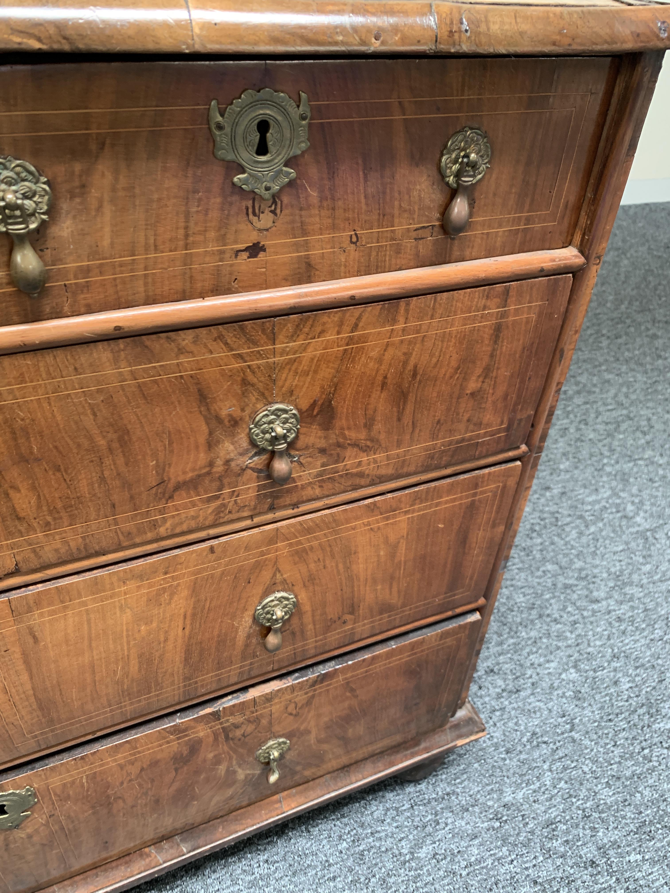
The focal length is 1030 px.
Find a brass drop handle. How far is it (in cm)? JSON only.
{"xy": [463, 174], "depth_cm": 64.6}
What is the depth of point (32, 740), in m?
0.773
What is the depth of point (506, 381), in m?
0.776
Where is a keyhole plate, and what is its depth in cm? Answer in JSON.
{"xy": [261, 137], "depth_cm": 58.6}
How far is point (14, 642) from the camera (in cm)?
71.1
